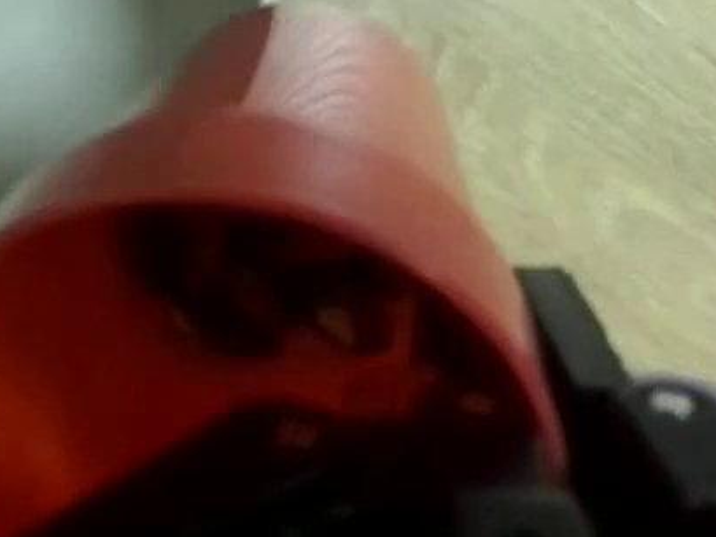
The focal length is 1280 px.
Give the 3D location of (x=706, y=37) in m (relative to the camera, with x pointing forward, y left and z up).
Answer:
(0.376, -0.098, 0.066)

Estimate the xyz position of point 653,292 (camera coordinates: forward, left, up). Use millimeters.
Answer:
(393, -87, -7)

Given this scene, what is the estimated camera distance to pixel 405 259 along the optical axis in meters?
0.12

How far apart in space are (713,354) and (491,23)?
12.8 centimetres

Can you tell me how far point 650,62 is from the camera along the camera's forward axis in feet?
1.22

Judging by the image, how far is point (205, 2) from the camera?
0.28 metres

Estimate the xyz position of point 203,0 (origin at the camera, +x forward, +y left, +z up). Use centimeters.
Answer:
(28.5, 3.5, 6.0)

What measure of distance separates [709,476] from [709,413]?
0.040ft

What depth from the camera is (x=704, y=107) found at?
38.2 centimetres

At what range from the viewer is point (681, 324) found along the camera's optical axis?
399 mm

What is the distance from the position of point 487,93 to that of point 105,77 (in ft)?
0.36

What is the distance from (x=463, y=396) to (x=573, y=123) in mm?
249

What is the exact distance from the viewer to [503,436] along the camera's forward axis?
0.411 feet

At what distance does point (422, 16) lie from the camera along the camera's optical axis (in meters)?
0.35

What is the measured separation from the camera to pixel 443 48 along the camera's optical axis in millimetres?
353

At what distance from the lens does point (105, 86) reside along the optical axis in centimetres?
30.8
